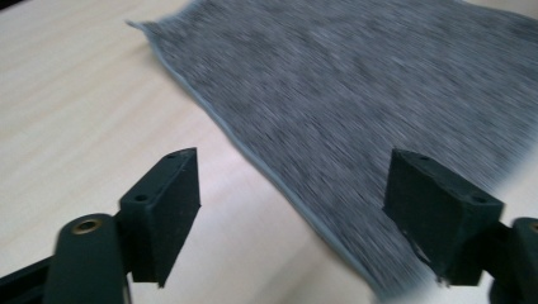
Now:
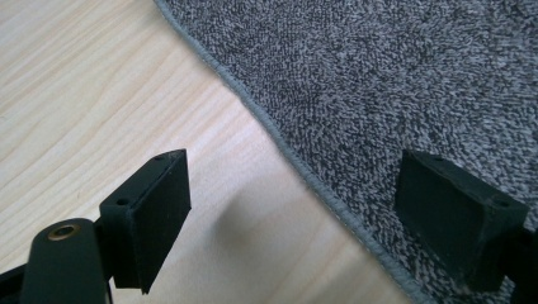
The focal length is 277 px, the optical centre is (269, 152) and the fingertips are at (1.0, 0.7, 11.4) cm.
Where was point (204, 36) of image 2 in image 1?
[186, 73]
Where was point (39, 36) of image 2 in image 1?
[56, 75]
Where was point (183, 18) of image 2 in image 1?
[171, 61]
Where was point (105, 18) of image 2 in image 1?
[112, 64]
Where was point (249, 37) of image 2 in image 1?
[216, 77]
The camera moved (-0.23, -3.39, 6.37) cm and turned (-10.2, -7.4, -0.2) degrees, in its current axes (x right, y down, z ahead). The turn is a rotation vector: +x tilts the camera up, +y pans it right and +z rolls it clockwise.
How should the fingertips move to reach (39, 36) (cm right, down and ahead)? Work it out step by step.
Match in image 1: (56, 75)
Lens distortion: small
Without the rotation = (56, 75) rotated by (10.2, 7.4, 0.2) degrees = (97, 27)
Parallax in x = 97 - 39 = 58 px
Pixels from centre = 97 - 269 = -172 px
Depth = (focal length * move right - pixels from centre * move ahead) / parallax = (277 * (-0.23) - (-172) * 6.37) / 58 = (-63.71 - (-1095.64)) / 58 = 1031.93 / 58 = 17.8 cm
Right of the camera: about -14.9 cm
Down from the camera: about -7.6 cm
From the fingertips = (right, down, depth) - fingertips = (-14.9, -7.6, 17.8) - (1.0, 0.7, 11.4) = (-15.9, -8.3, 6.4) cm
Would closing now pinch that exact spot? no
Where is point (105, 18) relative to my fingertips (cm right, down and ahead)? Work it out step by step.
Match in image 1: (112, 64)
Lens distortion: small
Without the rotation = (112, 64) rotated by (10.2, 7.4, 0.2) degrees = (147, 13)
Parallax in x = 147 - 105 = 42 px
Pixels from centre = 147 - 269 = -122 px
Depth = (focal length * move right - pixels from centre * move ahead) / parallax = (277 * (-0.23) - (-122) * 6.37) / 42 = (-63.71 - (-777.14)) / 42 = 713.43 / 42 = 17.0 cm
Right of the camera: about -10.2 cm
Down from the camera: about -8.4 cm
From the fingertips = (right, down, depth) - fingertips = (-10.2, -8.4, 17.0) - (1.0, 0.7, 11.4) = (-11.2, -9.1, 5.6) cm
Would closing now pinch that exact spot? no
